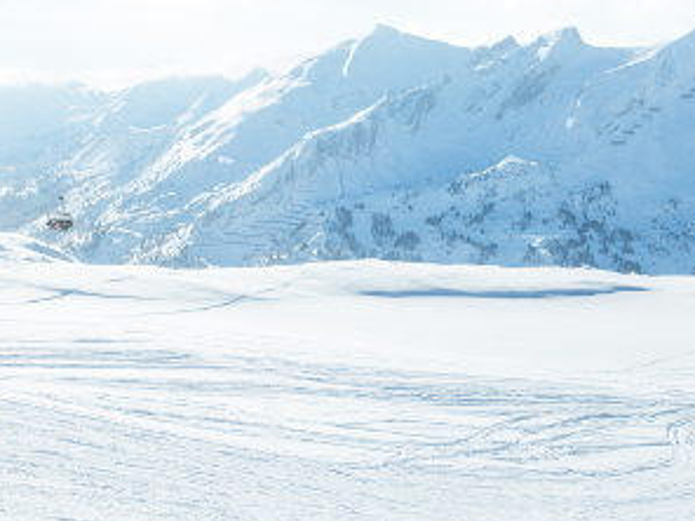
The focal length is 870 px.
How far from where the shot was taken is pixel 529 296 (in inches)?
951

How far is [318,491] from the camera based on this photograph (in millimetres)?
8522

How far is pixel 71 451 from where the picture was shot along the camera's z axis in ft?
27.1

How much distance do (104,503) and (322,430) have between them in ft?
15.6

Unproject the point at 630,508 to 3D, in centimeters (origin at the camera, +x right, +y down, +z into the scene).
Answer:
(308, 268, 920)

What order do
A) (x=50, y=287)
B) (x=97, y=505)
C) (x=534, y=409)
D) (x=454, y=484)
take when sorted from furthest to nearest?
(x=50, y=287), (x=534, y=409), (x=454, y=484), (x=97, y=505)

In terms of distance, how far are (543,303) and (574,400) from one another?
10.3m

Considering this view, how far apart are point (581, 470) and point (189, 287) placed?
1434 centimetres

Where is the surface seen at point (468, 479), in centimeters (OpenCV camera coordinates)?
(140, 249, 982)

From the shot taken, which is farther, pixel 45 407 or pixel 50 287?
pixel 50 287

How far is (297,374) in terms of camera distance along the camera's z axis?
14062 millimetres

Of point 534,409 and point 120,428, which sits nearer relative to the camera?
point 120,428

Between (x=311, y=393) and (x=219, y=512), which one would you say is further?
(x=311, y=393)

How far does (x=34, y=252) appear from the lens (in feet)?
100

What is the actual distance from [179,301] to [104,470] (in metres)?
13.8

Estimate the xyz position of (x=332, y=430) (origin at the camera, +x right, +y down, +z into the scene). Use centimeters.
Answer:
(-16, 221, 1138)

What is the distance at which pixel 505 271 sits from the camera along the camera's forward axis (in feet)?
84.5

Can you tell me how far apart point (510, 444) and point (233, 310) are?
1102 cm

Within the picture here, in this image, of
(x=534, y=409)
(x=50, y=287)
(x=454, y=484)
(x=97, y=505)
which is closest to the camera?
(x=97, y=505)

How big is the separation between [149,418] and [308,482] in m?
2.64

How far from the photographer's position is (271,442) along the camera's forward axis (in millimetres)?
10468

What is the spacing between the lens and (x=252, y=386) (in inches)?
516

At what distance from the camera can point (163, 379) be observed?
12890 mm
